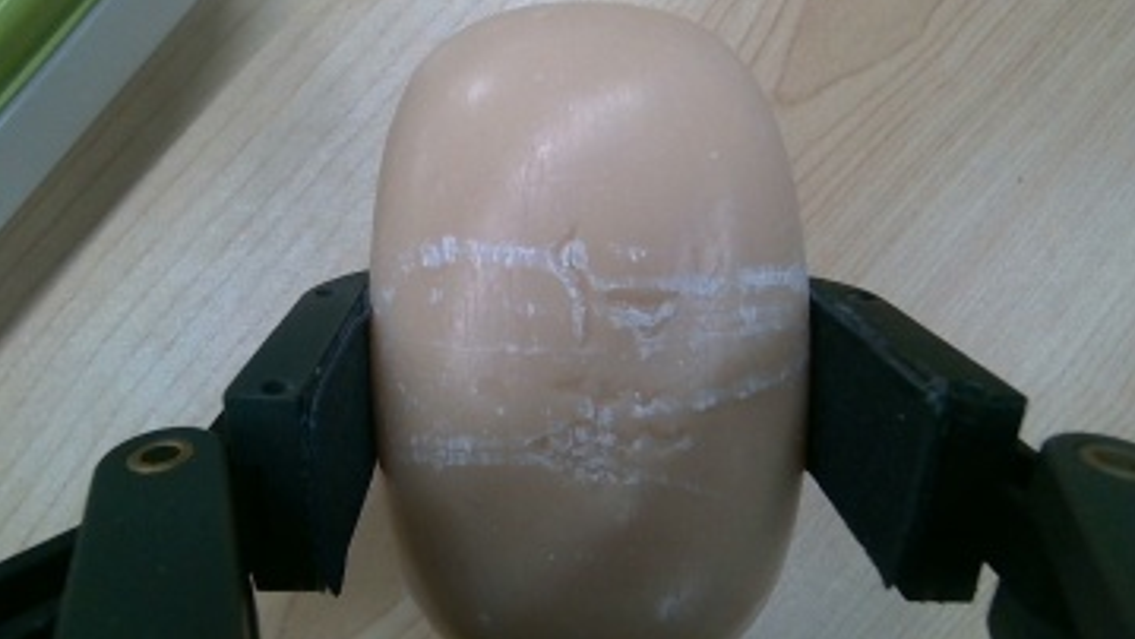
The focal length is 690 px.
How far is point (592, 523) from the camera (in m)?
0.074
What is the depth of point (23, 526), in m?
0.130
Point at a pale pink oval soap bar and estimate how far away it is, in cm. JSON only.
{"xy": [592, 286], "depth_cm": 7.2}
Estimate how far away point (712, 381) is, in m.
0.074
